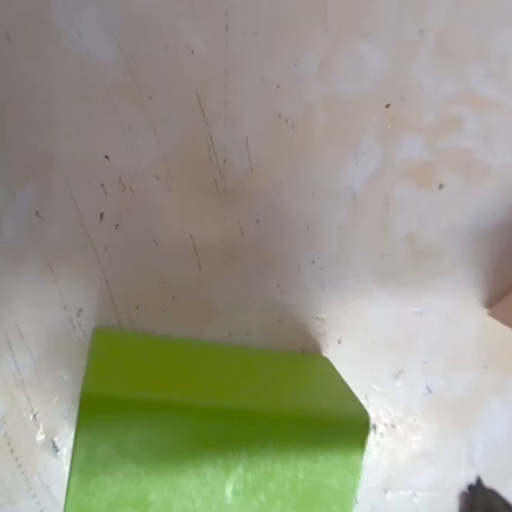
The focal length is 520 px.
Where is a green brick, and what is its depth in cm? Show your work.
Pixel: (220, 442)
Edge pixels: (76, 427), (361, 462)
Size in pixels = sqrt((361 - 76)^2 + (462 - 427)^2) = 287 px
Physical size: about 6.1 cm
Depth = focal length * physical size / size in pixels = 520 * 6.1 / 287 = 11.1 cm
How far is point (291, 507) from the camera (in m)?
0.114
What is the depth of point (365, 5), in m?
0.122
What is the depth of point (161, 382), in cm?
11.0
